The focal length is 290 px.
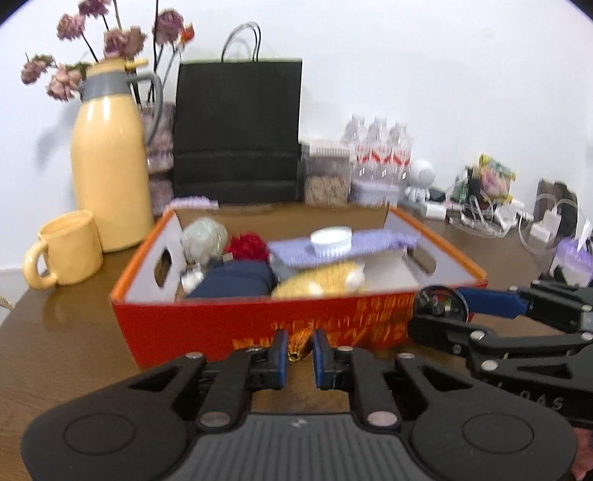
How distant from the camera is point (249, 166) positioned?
0.556m

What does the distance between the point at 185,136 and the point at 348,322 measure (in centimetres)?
48.6

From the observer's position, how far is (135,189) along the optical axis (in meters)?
0.399

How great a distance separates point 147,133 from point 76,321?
29.7 cm

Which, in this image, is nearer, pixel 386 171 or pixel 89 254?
pixel 89 254

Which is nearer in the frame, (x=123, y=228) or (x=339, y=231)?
(x=339, y=231)

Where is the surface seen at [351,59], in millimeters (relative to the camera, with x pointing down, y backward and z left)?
(-460, -600, -134)

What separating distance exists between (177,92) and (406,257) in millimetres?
512

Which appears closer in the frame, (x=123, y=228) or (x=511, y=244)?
(x=123, y=228)

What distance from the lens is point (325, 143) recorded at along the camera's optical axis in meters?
0.573

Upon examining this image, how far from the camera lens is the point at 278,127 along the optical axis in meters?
0.534

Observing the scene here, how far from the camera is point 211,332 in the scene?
7.33 inches

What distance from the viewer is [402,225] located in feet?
1.270

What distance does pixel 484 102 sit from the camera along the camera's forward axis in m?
0.695

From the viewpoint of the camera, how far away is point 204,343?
19.0 centimetres

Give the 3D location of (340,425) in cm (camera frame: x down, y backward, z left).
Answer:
(4.1, -5.3, -1.0)

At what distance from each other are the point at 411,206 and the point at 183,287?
620 mm
